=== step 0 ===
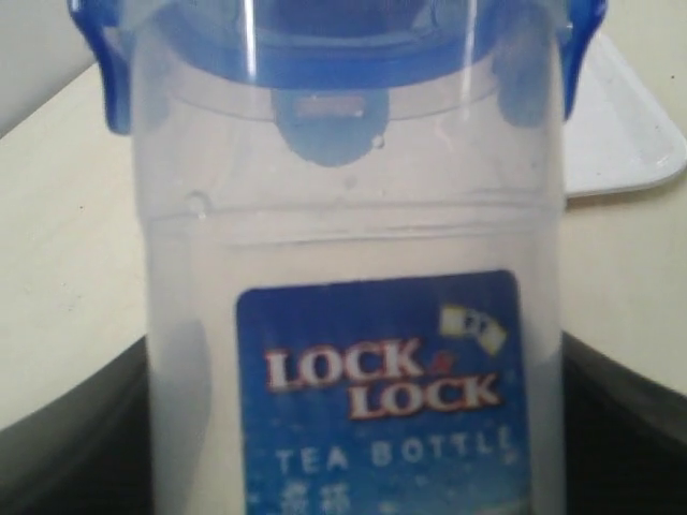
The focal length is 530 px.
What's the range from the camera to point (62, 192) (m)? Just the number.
0.359

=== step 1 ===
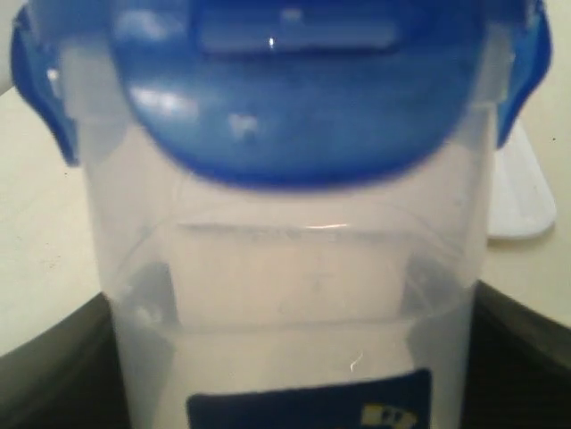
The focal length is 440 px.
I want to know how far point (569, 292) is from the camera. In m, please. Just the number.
0.230

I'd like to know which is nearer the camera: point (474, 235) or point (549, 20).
point (474, 235)

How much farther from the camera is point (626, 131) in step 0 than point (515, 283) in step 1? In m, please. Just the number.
0.041

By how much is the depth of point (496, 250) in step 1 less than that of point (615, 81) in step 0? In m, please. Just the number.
0.059

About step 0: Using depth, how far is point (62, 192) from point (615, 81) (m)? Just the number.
0.357

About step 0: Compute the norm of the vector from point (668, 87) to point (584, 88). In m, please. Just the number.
0.044

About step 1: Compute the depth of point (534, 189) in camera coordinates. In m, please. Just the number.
0.284

